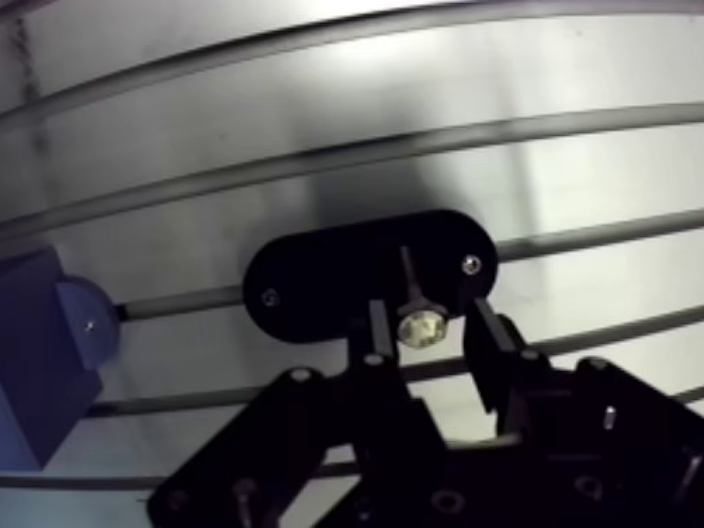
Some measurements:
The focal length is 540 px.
1. How far is the surface at (14, 266) to the surface at (100, 113)?
The Euclidean distance from the surface at (14, 266) to the surface at (100, 113) measures 74mm.
2. What depth would a depth sensor at the camera report for the surface at (160, 459)?
Looking through the camera, the surface at (160, 459) is about 257mm away.
3. Give the depth of the surface at (503, 87) relative to the camera.
Relative to the camera, the surface at (503, 87) sits at a depth of 201mm.
4. Pick the farther one: the surface at (14, 266) or the surface at (162, 284).
When the surface at (14, 266) and the surface at (162, 284) are compared by camera distance, the farther is the surface at (162, 284).
